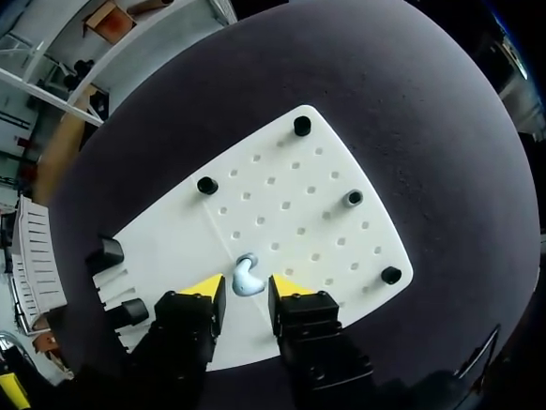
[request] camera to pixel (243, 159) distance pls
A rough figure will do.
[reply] ~14 cm
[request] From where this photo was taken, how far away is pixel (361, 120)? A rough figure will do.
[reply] ~14 cm
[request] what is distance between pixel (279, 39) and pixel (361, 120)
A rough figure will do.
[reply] ~13 cm
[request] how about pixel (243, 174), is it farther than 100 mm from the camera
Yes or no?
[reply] yes
